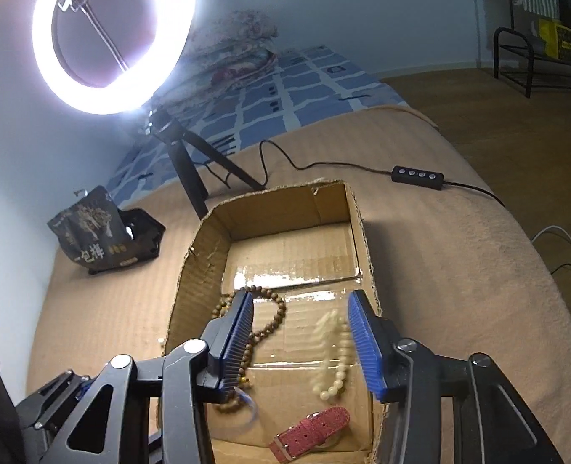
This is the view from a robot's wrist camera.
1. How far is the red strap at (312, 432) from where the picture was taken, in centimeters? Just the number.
12.2
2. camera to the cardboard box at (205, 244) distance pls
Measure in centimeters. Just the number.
28.5
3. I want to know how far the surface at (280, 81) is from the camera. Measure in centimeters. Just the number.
80.9
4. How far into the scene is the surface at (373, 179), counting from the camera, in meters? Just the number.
0.331
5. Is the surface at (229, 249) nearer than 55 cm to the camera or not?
Yes.
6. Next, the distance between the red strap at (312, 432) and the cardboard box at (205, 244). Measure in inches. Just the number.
8.7
